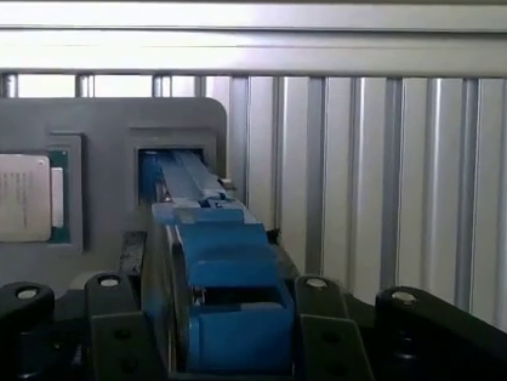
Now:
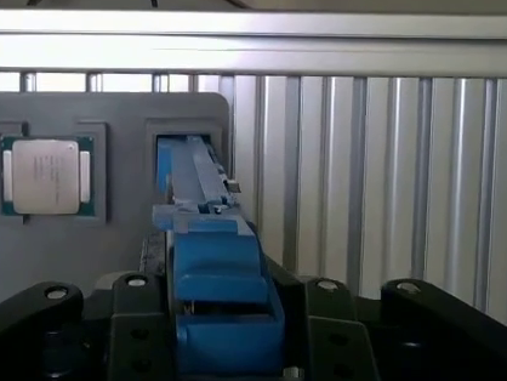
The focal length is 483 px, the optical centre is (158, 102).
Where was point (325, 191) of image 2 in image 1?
[347, 209]
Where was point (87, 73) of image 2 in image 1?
[77, 75]
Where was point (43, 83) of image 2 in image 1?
[26, 87]
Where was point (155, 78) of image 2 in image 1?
[152, 80]
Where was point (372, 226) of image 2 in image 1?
[402, 250]
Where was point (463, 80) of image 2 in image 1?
[506, 81]
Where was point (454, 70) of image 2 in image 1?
[495, 70]
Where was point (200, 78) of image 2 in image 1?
[203, 79]
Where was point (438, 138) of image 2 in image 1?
[477, 148]
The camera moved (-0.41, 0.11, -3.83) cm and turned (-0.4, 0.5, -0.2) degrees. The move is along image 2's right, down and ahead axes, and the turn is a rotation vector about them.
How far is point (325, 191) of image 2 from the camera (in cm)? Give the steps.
Match in image 1: (347, 209)
Lens distortion: small
Corrected for the turn = (347, 209) rotated by (0.4, -0.5, 0.2) degrees = (342, 206)
Shift in x = 342 - 325 = 17 px
Pixels from centre = 342 - 158 = 184 px
Depth = (focal length · move right - pixels from centre · move ahead) / shift = (483 · (-0.41) - 184 · (-3.83)) / 17 = (-198.03 - (-704.72)) / 17 = 506.69 / 17 = 29.8 cm
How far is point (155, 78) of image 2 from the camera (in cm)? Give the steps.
Match in image 1: (152, 80)
Lens distortion: small
Corrected for the turn = (152, 80) rotated by (0.4, -0.5, 0.2) degrees = (148, 77)
Shift in x = 148 - 155 = -7 px, too small to triangulate
Estimated depth ≈ 30.2 cm
